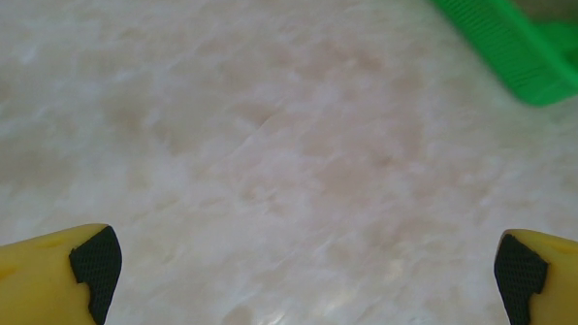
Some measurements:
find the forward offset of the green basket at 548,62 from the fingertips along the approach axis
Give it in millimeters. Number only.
326
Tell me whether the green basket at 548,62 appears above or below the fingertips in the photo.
above
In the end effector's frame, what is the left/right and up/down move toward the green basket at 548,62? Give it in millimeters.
right: 264 / down: 66
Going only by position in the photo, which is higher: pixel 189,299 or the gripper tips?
the gripper tips
